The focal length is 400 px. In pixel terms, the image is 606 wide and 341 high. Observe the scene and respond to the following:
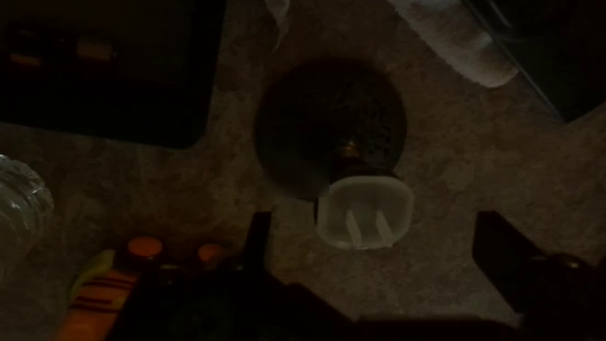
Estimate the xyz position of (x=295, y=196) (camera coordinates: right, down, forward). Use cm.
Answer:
(-0.5, 1.7, 26.2)

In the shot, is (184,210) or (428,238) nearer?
(184,210)

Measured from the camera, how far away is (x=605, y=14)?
20.7 centimetres

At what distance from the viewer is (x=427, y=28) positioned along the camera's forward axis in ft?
0.714

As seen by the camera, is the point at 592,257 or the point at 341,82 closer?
the point at 341,82

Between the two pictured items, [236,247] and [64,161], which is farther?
[236,247]

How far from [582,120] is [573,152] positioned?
0.075ft

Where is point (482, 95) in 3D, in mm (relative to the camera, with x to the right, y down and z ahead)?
(110, -46, 247)

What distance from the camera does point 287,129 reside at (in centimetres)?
23.6

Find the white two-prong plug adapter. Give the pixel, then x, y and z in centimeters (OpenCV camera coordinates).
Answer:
(365, 212), at (2.6, 1.8, 16.9)

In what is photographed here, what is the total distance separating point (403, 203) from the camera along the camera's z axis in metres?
0.168

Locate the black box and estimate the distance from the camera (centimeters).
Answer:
[150,115], 20.3 centimeters

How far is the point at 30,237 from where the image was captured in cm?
22.1

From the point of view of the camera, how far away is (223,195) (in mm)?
261

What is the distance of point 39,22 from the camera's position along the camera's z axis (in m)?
0.204

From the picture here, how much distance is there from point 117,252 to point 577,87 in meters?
0.296

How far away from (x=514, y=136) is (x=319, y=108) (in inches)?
5.22

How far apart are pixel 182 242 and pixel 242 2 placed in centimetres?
15.9

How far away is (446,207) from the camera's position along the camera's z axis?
28.2 cm
